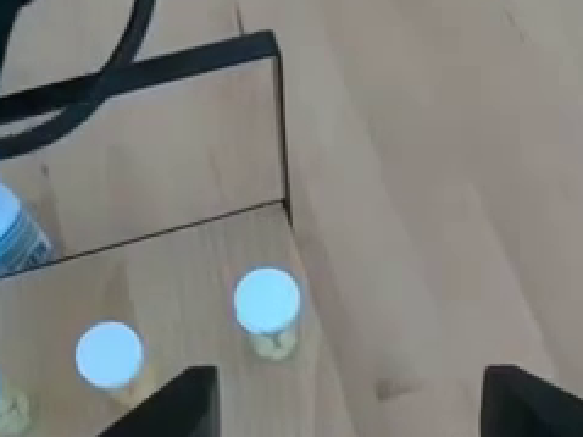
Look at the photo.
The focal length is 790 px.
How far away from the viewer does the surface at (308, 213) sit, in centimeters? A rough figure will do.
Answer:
45 cm
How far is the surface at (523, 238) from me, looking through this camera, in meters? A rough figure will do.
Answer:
0.44 m
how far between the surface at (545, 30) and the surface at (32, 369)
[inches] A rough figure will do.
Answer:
14 in
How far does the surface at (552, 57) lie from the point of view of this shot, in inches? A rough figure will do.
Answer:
19 in
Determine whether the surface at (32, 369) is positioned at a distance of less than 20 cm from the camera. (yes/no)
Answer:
no
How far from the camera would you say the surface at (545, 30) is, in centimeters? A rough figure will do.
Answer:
50 cm
